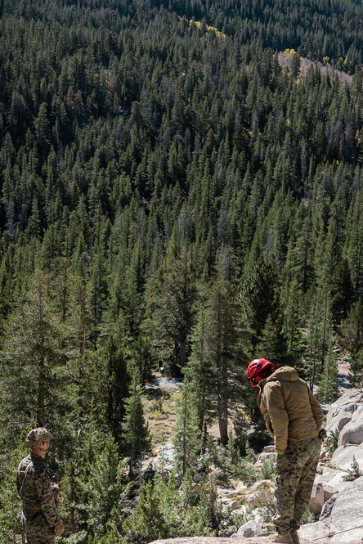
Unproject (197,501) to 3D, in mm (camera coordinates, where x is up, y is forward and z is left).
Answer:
(-9044, 24715, -769)

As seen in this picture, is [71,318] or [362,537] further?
[71,318]

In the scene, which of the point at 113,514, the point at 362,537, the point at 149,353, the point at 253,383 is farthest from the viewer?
the point at 149,353

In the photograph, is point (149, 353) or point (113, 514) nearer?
point (113, 514)

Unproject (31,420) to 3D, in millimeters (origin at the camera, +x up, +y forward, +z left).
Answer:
(-6144, 26852, 6096)

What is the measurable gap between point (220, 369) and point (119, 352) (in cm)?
664

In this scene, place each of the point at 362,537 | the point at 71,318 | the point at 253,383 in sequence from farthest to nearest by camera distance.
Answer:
the point at 71,318 → the point at 362,537 → the point at 253,383

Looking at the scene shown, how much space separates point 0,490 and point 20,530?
9272mm

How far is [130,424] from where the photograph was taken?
35435 mm

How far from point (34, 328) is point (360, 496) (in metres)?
16.4

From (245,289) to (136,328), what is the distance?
12.3 meters

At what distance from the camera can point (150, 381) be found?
56.8 metres

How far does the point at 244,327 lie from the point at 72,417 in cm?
1578

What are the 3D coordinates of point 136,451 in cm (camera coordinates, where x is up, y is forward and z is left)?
(-1022, 3605, 239)

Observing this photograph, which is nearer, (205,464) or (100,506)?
(100,506)

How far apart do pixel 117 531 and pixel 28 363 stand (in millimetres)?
8816

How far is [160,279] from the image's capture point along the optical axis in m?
63.3

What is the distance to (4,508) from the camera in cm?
2188

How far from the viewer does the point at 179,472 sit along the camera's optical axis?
32907 millimetres

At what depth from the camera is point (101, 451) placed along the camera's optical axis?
29129 millimetres

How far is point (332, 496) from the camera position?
18526 millimetres

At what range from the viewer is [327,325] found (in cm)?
5735

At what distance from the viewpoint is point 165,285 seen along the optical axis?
177 ft
